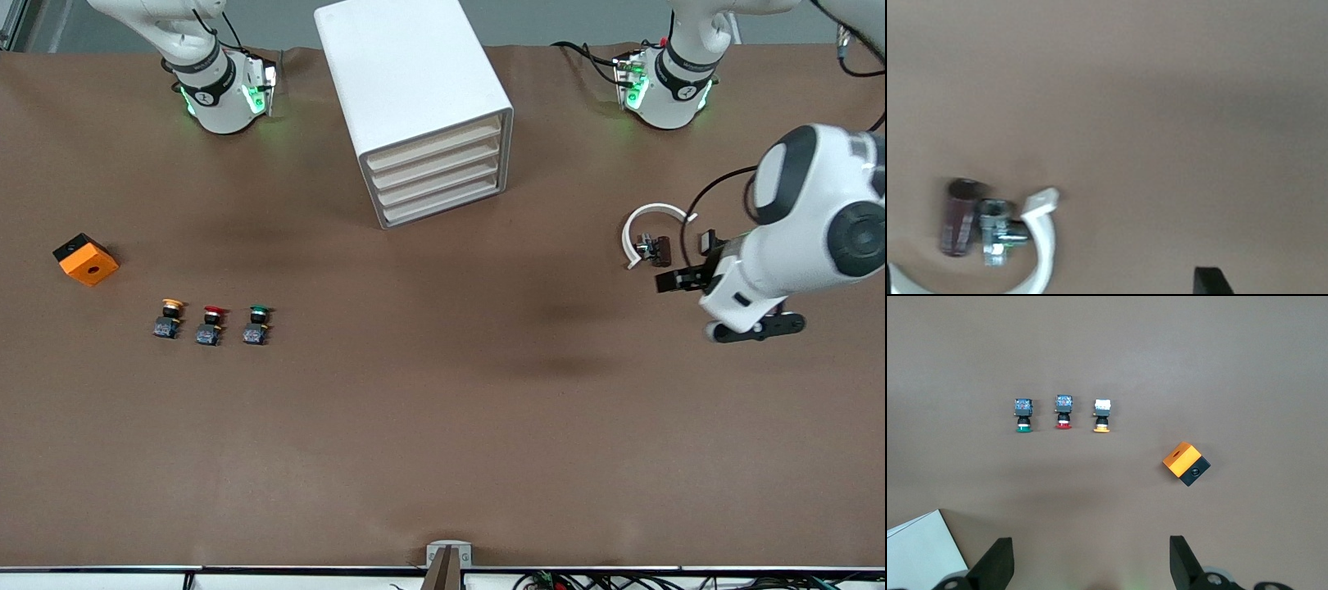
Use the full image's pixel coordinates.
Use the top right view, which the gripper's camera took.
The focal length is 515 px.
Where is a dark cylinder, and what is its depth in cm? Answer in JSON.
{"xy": [957, 219], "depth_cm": 41.2}
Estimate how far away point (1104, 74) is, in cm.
38.5
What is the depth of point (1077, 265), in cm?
45.8
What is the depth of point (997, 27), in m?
0.372
